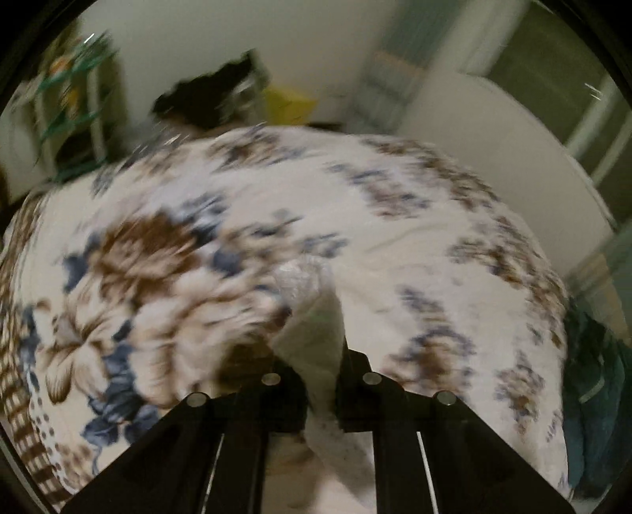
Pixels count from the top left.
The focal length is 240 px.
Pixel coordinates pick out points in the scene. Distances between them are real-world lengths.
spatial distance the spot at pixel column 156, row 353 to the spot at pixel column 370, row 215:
0.423 meters.
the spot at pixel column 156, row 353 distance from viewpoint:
0.205 meters.
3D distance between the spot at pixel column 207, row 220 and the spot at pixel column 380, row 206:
0.344 meters.
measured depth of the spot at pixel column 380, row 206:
0.488 meters.
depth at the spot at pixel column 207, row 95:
0.725 meters.
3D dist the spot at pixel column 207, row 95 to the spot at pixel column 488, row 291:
1.188 meters.
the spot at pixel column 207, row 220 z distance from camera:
0.316 meters.
